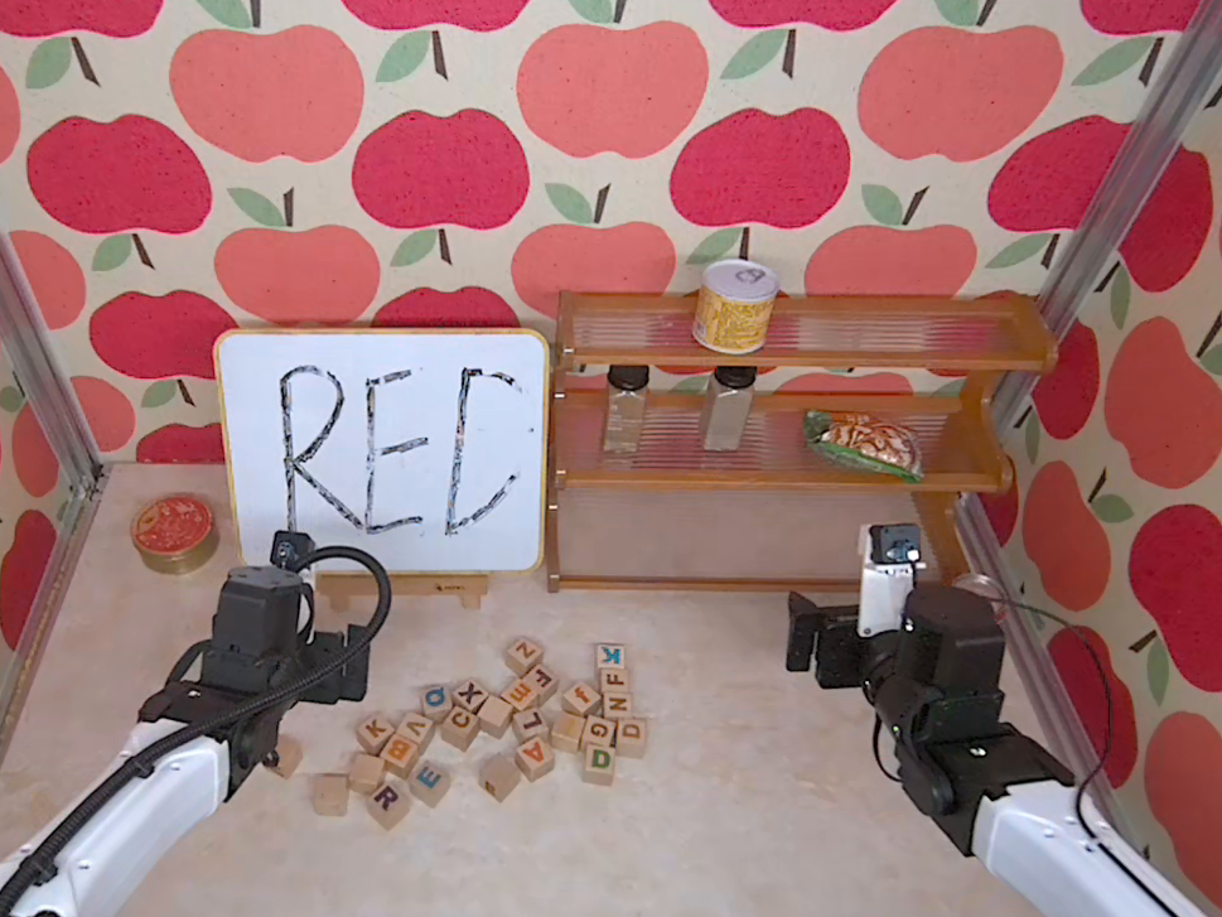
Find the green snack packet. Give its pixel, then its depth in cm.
(888, 447), 96.2 cm
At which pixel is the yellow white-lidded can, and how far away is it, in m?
(728, 323), 0.903 m
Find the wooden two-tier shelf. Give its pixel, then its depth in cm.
(851, 450), 97.2 cm
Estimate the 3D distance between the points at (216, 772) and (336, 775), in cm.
36.2
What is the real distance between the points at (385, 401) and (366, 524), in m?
0.14
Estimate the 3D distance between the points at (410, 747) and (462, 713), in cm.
6.6
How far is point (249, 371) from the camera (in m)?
0.96
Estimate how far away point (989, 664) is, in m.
0.62
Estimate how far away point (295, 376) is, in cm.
95.8
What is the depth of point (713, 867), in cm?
89.6
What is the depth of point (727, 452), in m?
1.03
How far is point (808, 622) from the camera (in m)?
0.77
